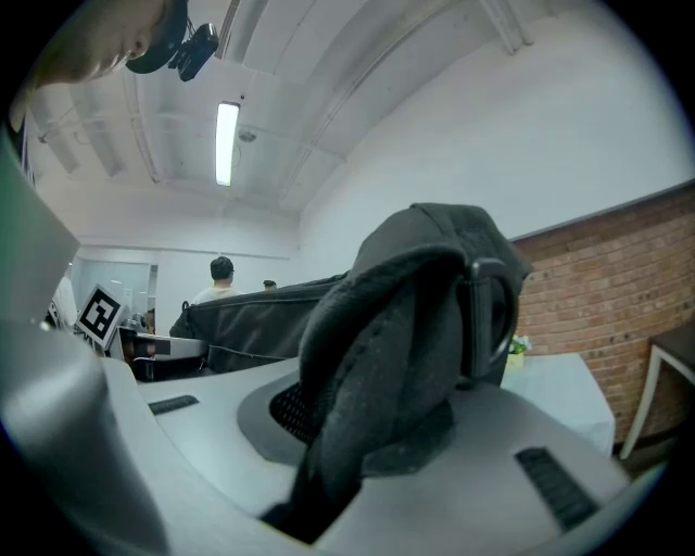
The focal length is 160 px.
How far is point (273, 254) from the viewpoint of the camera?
2.682 meters

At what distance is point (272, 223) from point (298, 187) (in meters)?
0.853

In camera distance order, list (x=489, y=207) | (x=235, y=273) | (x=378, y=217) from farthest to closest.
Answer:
(x=235, y=273) → (x=378, y=217) → (x=489, y=207)

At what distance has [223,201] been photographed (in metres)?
2.278

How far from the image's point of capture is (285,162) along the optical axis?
191.2 centimetres

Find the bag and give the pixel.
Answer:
(414, 315)

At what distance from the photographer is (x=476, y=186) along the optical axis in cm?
74.9

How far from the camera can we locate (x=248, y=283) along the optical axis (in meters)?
2.372

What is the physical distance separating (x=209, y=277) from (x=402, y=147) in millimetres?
2961

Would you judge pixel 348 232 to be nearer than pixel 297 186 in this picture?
Yes

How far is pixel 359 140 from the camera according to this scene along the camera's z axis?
5.246 feet

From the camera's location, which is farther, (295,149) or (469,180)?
(295,149)

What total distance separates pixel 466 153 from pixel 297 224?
2879mm

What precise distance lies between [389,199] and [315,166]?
133.7cm

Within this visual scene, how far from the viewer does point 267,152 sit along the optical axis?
1.701 m

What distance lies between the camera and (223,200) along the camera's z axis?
2.278 metres

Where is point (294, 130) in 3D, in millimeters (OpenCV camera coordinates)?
(-644, -1695, 1479)

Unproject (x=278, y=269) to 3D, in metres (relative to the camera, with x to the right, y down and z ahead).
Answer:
(-1.240, -0.122, 2.699)
